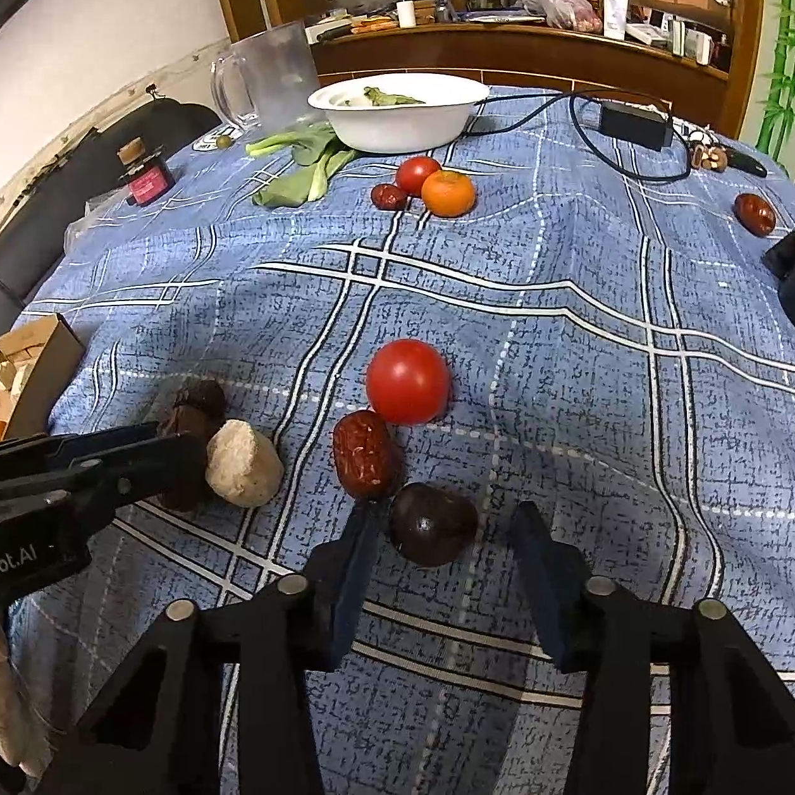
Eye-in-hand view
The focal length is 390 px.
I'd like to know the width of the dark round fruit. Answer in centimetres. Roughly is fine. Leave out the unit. 3
